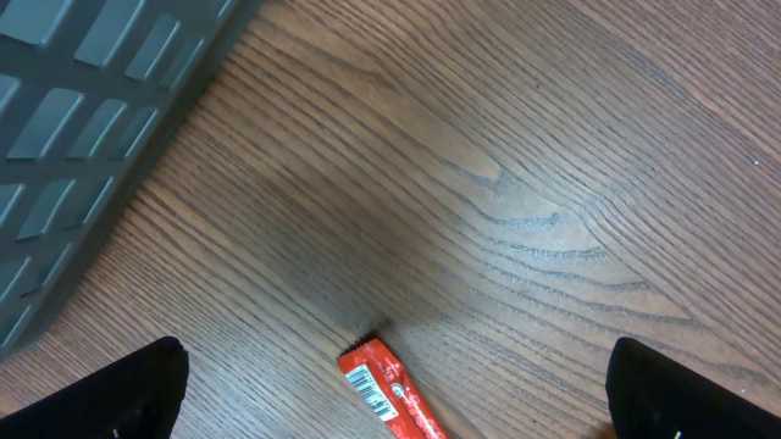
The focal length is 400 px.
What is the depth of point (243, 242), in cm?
22.5
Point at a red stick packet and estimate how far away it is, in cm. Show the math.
Location: (372, 367)
Opposite edges: (375, 411), (412, 381)
Size in pixels = sqrt((412 - 375)**2 + (411 - 381)**2) = 48 px
True size ~ 2.6 cm
Distance from the camera = focal length * true size / size in pixels = 400 * 2.6 / 48 = 21.7 cm
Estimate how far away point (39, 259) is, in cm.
17.3
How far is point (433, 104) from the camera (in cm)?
21.5
